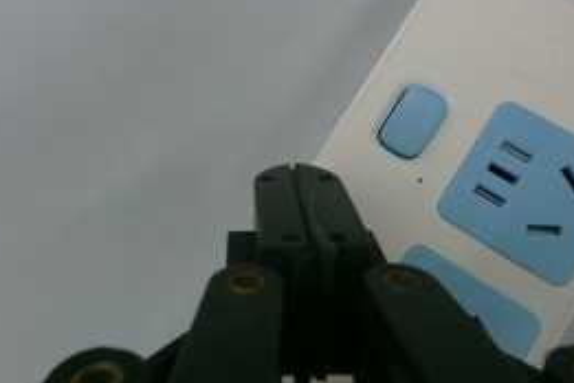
> Does the blue switch span less than 30 millimetres in width?
[a] Yes
[b] No
a
> The blue switch is where the strip has to end up. Which way does it move, left or right?
[a] right
[b] left
b
